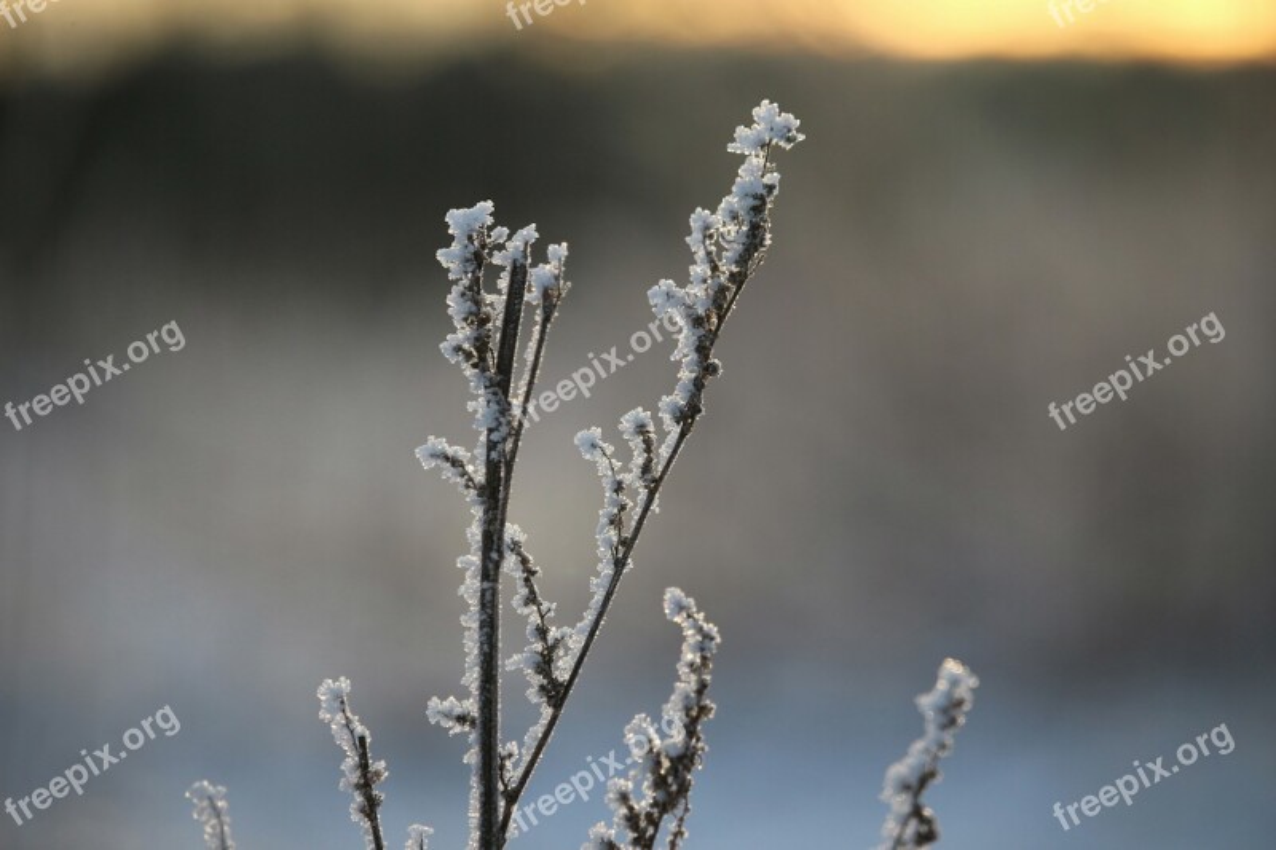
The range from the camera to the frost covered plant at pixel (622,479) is 0.213 metres.
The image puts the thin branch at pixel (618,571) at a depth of 0.208 metres.
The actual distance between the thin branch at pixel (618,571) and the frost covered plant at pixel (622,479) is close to 0.014 metres.
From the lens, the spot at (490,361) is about 0.205 metres away.
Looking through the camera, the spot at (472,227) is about 0.207 metres away.
